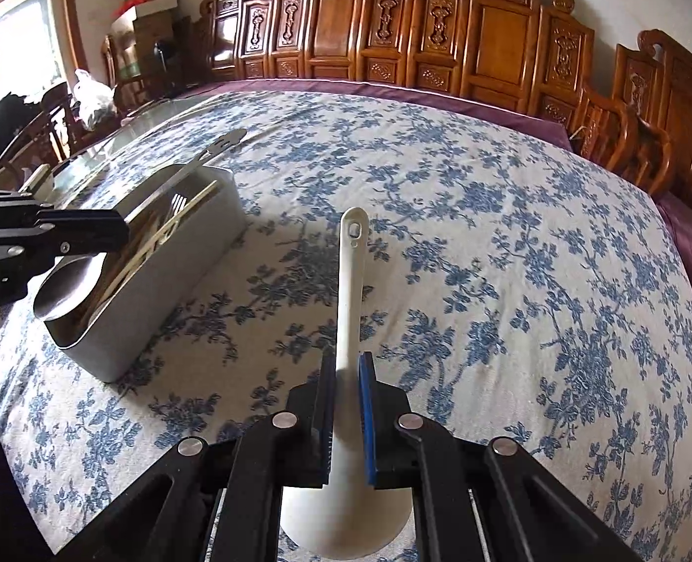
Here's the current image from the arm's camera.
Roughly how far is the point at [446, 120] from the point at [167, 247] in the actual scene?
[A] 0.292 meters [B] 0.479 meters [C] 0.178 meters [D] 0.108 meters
B
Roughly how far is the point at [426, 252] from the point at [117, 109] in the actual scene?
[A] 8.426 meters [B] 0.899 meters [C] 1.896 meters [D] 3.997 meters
C
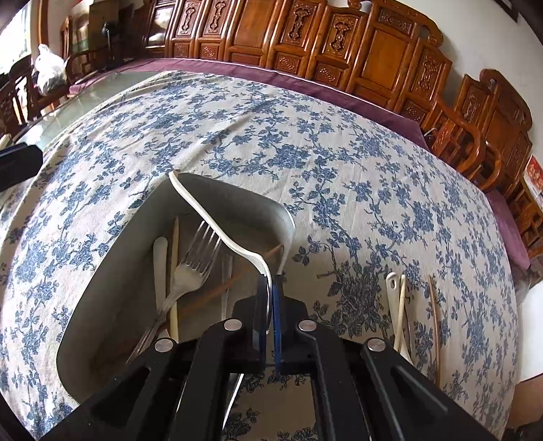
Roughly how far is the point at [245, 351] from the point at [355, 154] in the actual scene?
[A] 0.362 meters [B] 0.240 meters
A
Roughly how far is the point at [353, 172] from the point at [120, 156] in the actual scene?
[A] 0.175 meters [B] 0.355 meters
B
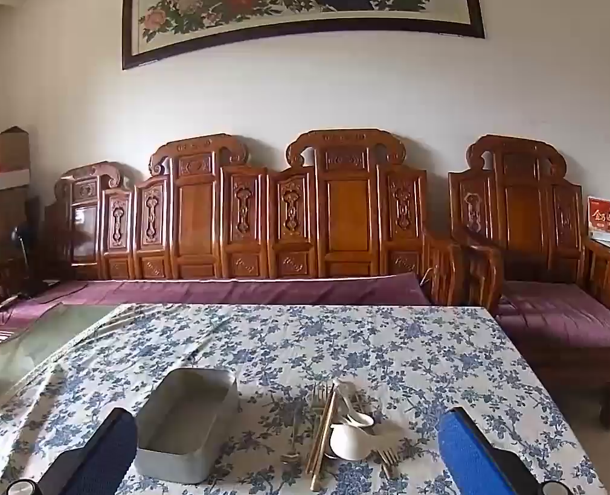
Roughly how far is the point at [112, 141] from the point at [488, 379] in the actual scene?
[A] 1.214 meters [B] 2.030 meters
B
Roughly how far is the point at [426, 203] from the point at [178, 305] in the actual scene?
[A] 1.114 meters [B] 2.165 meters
A
